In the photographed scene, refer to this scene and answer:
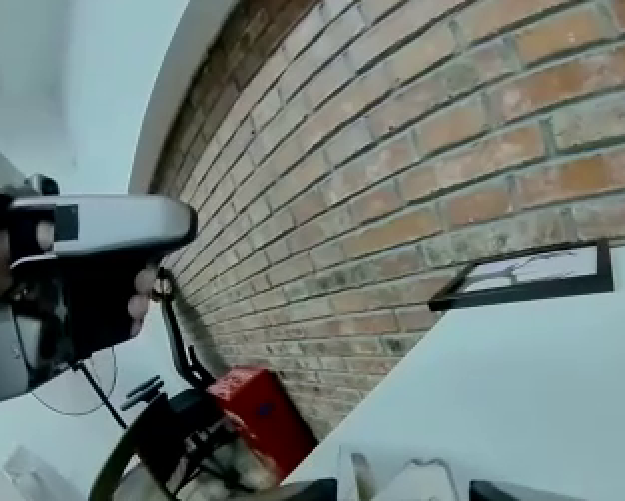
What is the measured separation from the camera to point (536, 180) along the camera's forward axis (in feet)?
1.055

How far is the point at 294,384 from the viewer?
1067 millimetres

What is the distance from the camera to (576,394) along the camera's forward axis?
0.107m

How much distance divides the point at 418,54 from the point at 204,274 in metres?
1.136

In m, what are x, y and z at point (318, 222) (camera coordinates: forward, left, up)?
(0.664, -0.012, 0.060)

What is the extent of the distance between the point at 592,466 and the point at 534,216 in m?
0.350

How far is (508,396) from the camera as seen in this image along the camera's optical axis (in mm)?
135

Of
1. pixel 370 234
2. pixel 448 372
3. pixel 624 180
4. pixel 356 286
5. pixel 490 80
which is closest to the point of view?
pixel 448 372

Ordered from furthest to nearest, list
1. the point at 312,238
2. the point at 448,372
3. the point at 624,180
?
the point at 312,238, the point at 624,180, the point at 448,372

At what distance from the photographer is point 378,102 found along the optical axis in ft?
1.557

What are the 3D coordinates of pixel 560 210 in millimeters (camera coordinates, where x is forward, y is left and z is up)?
(305, -305, 69)

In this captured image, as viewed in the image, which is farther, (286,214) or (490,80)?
(286,214)

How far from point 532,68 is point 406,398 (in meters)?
0.403

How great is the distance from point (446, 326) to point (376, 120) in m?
0.360

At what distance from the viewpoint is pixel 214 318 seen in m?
1.426

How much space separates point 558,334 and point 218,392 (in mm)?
1250

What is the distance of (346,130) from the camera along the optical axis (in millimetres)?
536

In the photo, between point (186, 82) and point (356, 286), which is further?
point (186, 82)

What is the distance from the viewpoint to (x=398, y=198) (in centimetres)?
49.6

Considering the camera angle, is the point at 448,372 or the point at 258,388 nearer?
the point at 448,372

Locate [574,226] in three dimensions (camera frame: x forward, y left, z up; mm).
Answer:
(294, -323, 50)

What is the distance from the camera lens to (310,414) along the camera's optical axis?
107.5 centimetres

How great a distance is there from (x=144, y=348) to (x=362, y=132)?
231.0 centimetres
